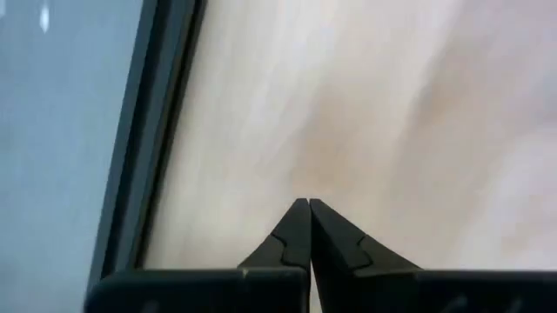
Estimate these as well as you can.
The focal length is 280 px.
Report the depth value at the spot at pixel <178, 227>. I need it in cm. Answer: About 15.4 cm.
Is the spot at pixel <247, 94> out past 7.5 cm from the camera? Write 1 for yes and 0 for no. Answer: 1
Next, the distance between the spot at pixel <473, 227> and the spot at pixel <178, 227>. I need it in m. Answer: About 0.152 m.
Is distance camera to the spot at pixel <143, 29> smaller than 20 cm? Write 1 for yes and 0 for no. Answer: 1
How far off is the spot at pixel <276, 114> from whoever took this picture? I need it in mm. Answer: About 136 mm.
